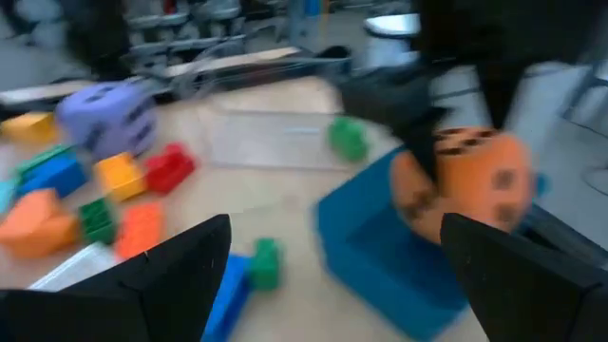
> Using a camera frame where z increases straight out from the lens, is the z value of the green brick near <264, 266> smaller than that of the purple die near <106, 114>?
yes
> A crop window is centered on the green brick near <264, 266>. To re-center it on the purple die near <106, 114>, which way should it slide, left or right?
left
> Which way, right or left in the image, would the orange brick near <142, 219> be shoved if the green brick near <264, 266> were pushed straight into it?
left
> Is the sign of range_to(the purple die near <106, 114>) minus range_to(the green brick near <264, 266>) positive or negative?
positive
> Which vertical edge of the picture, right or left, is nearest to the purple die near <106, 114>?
left
